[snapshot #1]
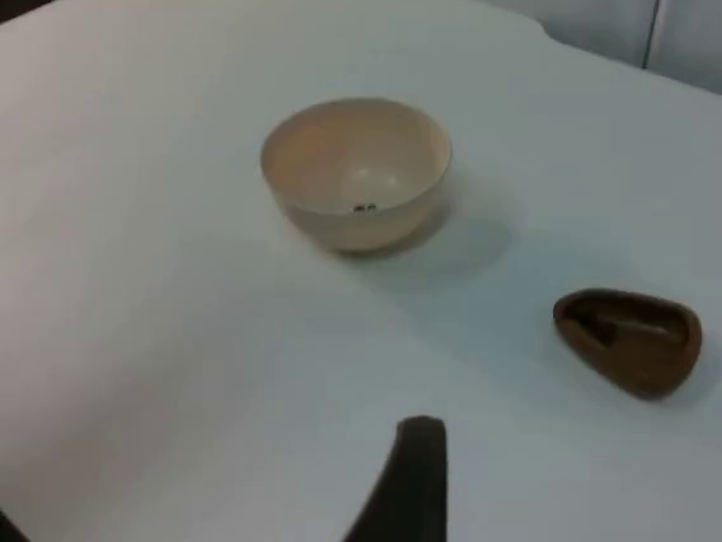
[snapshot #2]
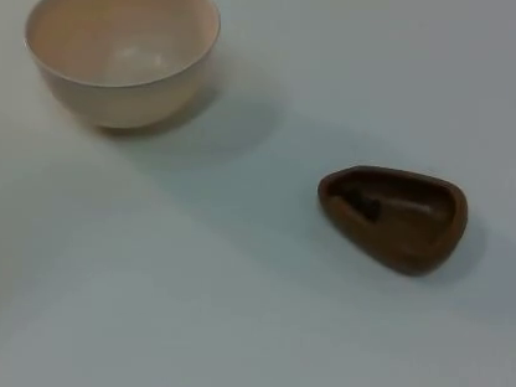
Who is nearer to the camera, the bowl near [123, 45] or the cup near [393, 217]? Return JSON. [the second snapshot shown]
{"value": "cup"}
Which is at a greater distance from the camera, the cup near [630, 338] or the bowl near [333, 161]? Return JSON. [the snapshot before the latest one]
{"value": "bowl"}
